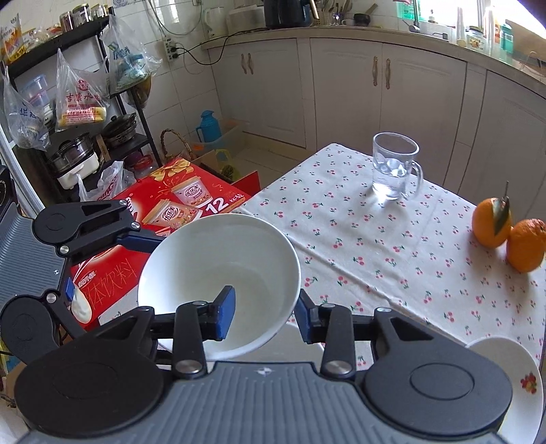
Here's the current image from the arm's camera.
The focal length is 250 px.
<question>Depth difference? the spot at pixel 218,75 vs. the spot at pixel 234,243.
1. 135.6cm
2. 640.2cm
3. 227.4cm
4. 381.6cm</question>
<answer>1</answer>
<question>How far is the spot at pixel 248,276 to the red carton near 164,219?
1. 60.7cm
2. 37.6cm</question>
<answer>2</answer>
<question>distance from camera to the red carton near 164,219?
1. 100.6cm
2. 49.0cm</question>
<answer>2</answer>
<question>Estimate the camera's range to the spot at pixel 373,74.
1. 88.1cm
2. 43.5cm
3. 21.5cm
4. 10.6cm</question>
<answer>1</answer>
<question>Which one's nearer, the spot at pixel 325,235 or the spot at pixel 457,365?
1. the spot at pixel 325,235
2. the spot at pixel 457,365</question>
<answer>2</answer>
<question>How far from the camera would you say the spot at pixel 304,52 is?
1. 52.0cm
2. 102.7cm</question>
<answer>2</answer>
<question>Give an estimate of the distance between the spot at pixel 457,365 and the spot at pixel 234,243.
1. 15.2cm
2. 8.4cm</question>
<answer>1</answer>
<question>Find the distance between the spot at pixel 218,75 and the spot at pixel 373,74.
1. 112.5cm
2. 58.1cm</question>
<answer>1</answer>
